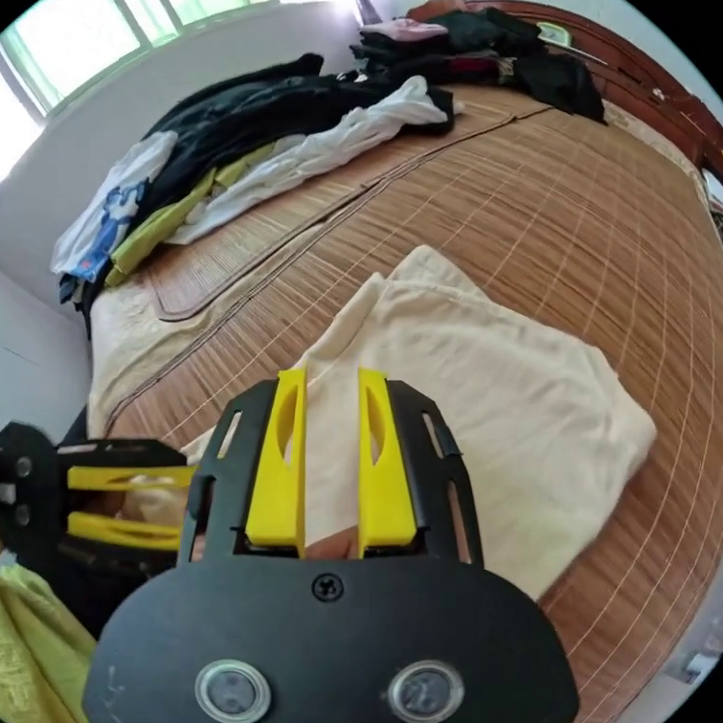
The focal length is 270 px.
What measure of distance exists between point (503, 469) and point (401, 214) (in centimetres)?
33.9

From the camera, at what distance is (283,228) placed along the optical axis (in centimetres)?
37.4

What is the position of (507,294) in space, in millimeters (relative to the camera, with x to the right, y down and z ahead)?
(163, -76, 274)

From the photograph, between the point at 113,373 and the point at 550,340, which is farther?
the point at 113,373

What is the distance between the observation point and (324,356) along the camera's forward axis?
241mm

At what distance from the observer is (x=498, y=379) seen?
217 millimetres

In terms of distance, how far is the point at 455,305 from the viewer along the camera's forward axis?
0.247 metres

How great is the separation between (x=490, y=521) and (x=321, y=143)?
23.44 inches

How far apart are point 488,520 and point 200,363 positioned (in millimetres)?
333

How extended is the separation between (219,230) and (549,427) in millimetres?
554

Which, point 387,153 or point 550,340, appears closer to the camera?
point 550,340

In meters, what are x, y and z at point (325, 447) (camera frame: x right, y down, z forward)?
(-0.029, 0.070, 0.211)

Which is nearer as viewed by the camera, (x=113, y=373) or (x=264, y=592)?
(x=264, y=592)

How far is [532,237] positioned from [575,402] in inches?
9.31

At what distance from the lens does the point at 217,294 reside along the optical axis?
328 millimetres

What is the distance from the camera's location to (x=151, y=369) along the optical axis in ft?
0.894

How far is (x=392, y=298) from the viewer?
25.2cm

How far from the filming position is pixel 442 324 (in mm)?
244

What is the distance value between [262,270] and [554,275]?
37.8 cm

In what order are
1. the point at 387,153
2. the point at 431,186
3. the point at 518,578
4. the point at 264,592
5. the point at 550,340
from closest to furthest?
the point at 264,592 < the point at 518,578 < the point at 550,340 < the point at 431,186 < the point at 387,153

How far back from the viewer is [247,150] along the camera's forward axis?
1.326 feet

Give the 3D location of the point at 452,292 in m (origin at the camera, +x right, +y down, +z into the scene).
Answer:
(0.088, -0.067, 0.249)

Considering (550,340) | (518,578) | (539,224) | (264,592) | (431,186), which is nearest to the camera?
(264,592)
